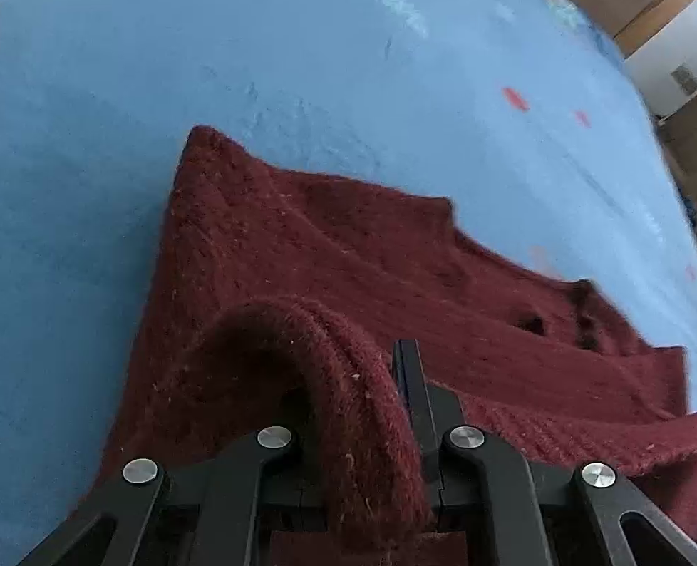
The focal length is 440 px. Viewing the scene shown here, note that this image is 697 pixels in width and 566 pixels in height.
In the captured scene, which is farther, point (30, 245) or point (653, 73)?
point (653, 73)

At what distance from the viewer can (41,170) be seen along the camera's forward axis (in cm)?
19.8

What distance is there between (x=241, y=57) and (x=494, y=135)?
12.01 inches

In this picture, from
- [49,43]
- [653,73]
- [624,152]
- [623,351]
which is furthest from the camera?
[653,73]

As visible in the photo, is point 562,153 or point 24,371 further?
point 562,153

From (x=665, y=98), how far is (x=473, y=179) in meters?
1.816

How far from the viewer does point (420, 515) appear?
0.067m

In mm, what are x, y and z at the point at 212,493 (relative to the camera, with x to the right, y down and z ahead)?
(-23, 36, 66)

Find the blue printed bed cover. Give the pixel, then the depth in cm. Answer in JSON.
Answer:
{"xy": [78, 100], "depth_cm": 24.0}

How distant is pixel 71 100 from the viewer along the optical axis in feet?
0.777

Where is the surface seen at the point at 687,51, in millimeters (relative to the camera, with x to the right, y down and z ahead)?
(1420, -929, 1237)

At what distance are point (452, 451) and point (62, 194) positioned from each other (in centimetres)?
22.4

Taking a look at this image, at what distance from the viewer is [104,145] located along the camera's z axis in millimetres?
234

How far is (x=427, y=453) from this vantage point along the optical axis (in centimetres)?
7.7

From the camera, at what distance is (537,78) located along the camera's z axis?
2.189 feet

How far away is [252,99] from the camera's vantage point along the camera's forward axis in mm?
318

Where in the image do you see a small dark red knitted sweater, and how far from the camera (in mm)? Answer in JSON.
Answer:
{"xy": [335, 256], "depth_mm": 216}

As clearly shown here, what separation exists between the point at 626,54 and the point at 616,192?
1159 millimetres

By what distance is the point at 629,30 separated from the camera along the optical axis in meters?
1.218
